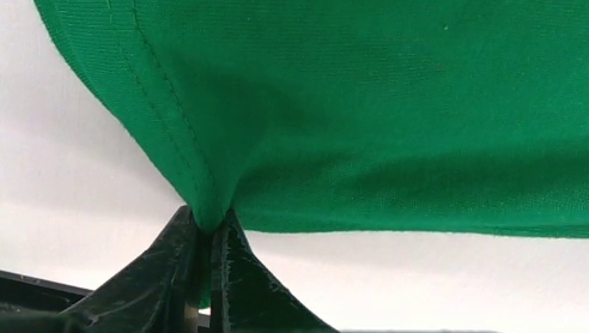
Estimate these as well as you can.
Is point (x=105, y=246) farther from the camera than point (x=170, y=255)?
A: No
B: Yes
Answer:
B
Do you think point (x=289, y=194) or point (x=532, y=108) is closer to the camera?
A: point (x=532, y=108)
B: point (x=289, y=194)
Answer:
A
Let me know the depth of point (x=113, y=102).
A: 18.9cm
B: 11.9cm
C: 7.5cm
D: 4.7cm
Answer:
B
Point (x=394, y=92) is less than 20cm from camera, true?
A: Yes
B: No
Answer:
A
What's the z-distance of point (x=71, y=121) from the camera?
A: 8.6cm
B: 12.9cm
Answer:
B
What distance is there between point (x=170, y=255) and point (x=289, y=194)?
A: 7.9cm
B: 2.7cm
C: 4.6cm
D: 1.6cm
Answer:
C
